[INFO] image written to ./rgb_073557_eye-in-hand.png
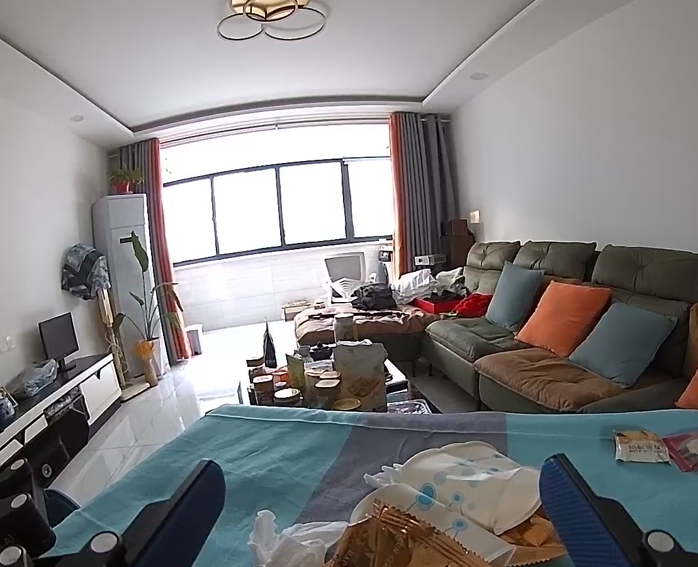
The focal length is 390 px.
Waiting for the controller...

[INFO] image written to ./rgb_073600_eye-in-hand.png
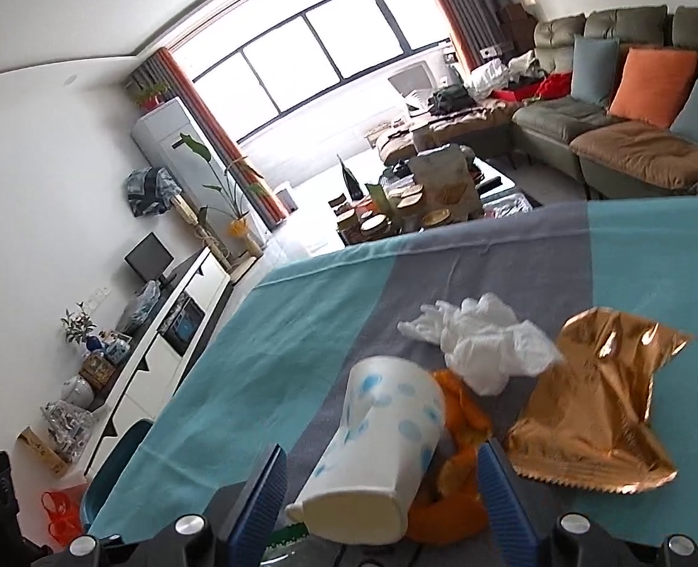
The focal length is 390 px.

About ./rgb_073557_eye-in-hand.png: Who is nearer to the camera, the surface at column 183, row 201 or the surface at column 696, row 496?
The surface at column 696, row 496.
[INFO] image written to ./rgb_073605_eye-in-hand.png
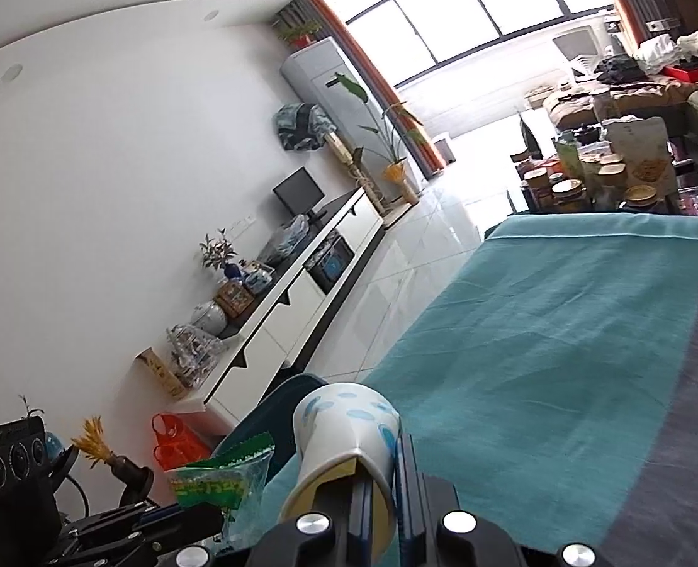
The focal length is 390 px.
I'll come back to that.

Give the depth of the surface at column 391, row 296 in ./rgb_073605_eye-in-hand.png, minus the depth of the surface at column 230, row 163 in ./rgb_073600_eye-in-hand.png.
-1.31 m.
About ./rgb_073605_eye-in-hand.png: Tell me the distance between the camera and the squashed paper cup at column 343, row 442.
0.10 m.
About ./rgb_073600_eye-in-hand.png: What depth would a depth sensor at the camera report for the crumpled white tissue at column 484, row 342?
0.16 m.
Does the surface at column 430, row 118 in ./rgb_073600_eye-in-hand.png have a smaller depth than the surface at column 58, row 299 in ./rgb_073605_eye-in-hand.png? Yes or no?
No.
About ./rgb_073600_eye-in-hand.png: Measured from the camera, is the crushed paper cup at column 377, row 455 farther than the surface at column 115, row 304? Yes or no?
No.
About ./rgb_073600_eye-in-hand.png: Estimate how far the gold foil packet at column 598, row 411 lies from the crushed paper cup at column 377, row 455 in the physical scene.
0.09 m.
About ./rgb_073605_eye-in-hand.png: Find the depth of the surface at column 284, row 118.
2.87 m.
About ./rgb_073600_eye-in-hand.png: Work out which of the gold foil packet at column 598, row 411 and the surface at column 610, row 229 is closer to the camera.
The gold foil packet at column 598, row 411.
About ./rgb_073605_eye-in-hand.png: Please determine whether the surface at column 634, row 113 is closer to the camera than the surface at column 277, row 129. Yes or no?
Yes.
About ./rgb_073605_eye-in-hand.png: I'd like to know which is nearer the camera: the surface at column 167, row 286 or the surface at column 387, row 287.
The surface at column 167, row 286.
